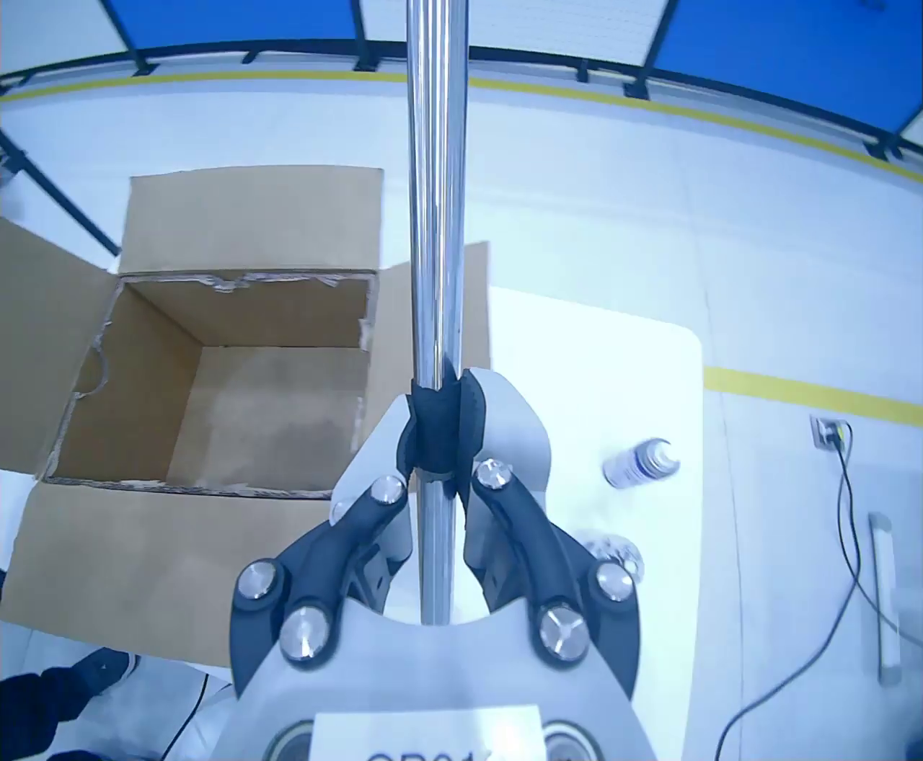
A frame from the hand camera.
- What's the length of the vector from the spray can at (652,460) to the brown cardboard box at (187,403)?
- That's roughly 590 millimetres.
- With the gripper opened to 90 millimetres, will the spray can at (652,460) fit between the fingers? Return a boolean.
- True
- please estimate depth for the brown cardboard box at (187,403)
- The brown cardboard box at (187,403) sits about 488 millimetres away.
